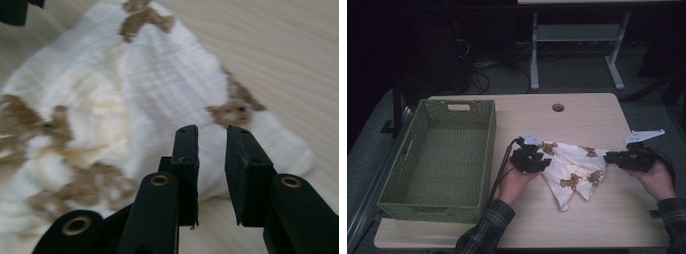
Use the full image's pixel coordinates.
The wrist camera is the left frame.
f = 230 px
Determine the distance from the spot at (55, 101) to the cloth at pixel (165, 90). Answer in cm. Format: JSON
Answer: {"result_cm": 8.4}
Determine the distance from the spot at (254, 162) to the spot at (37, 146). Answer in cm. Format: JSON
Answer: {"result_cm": 14.0}
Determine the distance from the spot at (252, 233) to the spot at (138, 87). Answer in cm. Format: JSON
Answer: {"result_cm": 13.5}
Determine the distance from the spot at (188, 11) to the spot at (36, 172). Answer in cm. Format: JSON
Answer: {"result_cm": 20.8}
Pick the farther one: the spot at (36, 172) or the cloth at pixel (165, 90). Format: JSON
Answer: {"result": "cloth at pixel (165, 90)"}
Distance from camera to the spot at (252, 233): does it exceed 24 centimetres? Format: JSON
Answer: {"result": false}
